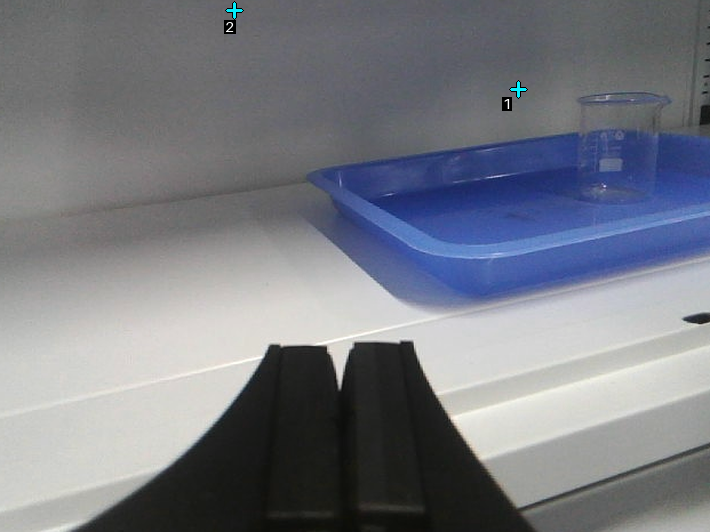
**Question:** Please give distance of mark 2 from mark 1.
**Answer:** Somewhere around 32.9 cm.

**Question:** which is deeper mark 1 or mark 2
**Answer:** It would be mark 1.

